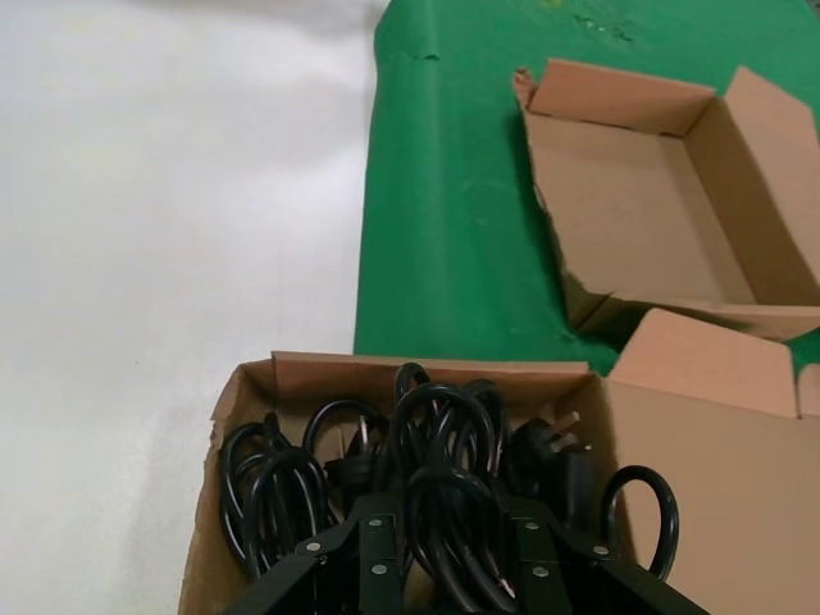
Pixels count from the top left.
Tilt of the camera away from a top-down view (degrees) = 32 degrees
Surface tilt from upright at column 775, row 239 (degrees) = 2 degrees
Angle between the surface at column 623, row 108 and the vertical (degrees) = 8 degrees
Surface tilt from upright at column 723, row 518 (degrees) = 80 degrees
